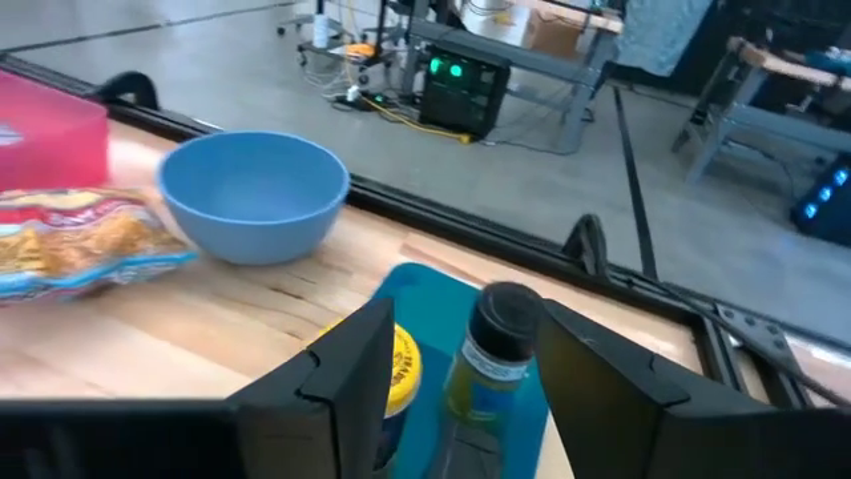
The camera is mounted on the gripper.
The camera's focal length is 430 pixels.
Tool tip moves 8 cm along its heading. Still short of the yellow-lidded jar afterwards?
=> Nope.
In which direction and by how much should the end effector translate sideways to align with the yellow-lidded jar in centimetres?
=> Left by 1.9 cm.
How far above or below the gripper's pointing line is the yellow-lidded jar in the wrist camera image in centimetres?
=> Down by 6.6 cm.
